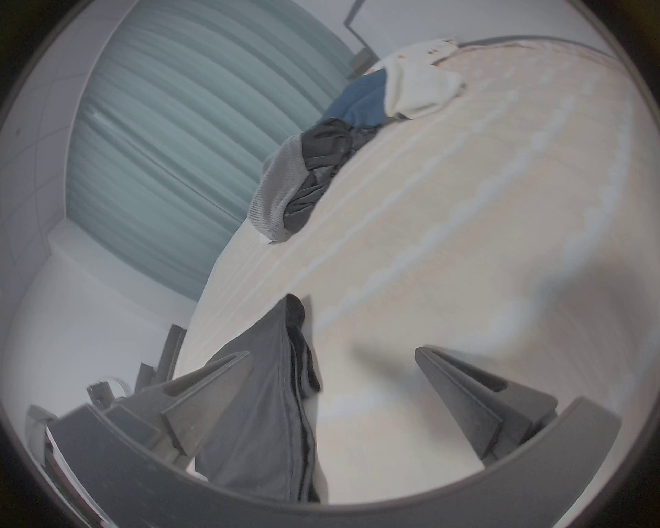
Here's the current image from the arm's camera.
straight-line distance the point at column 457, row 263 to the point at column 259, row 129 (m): 1.594
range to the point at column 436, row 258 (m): 0.111
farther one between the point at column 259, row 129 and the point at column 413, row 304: point at column 259, row 129
